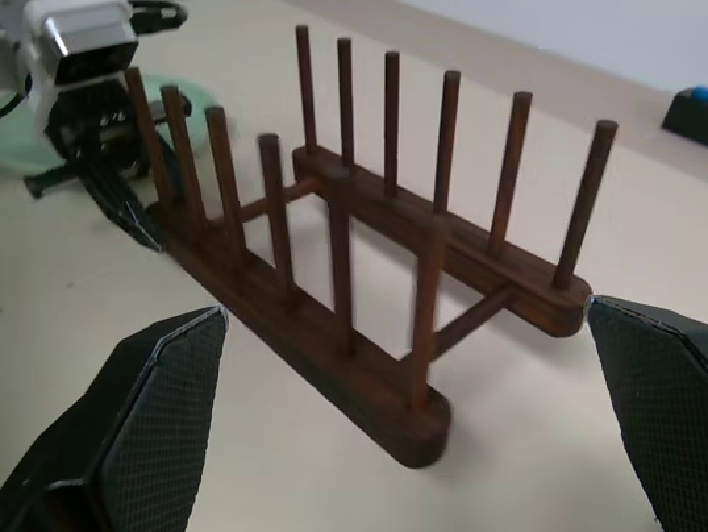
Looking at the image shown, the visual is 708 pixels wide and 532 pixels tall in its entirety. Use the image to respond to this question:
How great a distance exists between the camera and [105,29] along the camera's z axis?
0.983 feet

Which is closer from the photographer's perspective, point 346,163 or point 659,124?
point 346,163

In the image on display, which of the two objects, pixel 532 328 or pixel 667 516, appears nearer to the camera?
pixel 667 516

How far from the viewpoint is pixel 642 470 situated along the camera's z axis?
0.080 m

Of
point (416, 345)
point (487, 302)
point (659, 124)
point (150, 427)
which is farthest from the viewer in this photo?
point (659, 124)

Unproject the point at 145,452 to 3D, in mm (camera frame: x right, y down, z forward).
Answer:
(-27, 24, 66)

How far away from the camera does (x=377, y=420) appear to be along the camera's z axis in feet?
0.776

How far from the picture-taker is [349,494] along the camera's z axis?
0.727ft

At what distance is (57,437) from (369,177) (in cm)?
37.2

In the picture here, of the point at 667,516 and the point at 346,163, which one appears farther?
the point at 346,163

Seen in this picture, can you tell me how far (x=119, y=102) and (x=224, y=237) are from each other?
0.380 ft

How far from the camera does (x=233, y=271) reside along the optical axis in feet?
1.006

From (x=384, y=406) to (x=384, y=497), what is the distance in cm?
3.9

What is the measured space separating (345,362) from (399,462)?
0.176 feet

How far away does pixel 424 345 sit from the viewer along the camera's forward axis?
211mm

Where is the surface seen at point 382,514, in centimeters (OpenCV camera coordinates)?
(1.2, 10.5, 21.5)

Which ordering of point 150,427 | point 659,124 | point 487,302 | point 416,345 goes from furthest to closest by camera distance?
1. point 659,124
2. point 487,302
3. point 416,345
4. point 150,427

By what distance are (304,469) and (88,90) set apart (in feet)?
0.881

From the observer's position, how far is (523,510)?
0.218 metres

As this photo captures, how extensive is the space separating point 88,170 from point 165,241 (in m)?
0.067

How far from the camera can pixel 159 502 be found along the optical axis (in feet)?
0.227

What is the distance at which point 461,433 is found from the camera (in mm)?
247

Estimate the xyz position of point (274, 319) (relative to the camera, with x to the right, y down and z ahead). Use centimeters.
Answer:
(-4.2, 2.9, 27.8)
